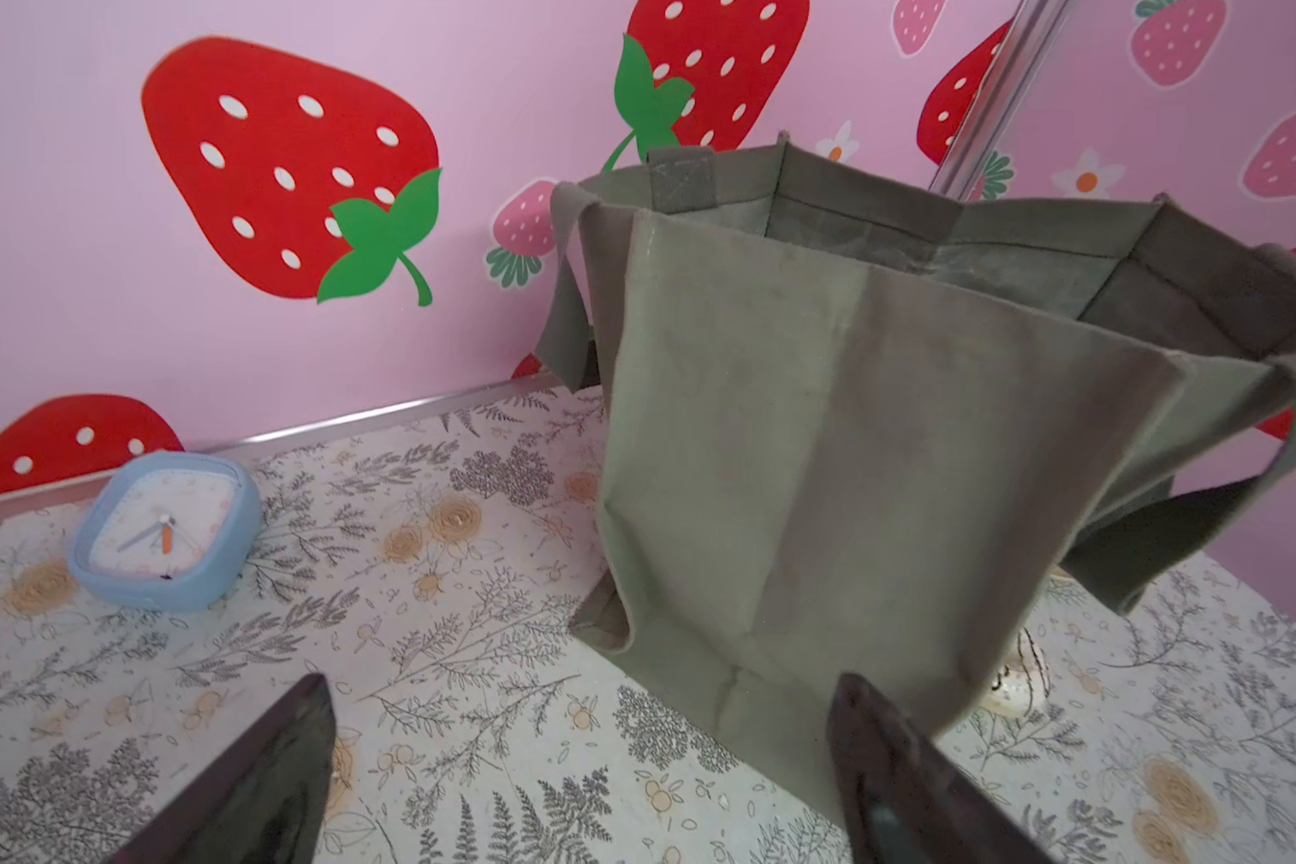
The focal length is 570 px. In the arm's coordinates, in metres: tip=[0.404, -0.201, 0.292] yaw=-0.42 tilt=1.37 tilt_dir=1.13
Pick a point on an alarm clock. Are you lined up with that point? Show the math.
Alarm clock: at (160, 545)
Going straight down, the gripper lands: below the picture
Gap right in the picture ≈ -0.250 m
Gap up in the picture ≈ 0.181 m
Picture right, in the arm's axes = (cos(yaw), sin(yaw)) = (cos(-0.42), sin(-0.42)) = (0.913, -0.408)
Picture up, in the arm's axes = (-sin(yaw), cos(yaw)) = (0.408, 0.913)
Move = gap right × picture right + gap up × picture up = -0.250 × (0.913, -0.408) + 0.181 × (0.408, 0.913) = (-0.154, 0.267) m
Target = tip + move = (0.404, -0.201) + (-0.154, 0.267) = (0.250, 0.066) m
Distance to move = √((-0.154)² + 0.267²) = 0.308 m
Lined up (within 0.02 m)? 0.308 ≥ 0.02, so no
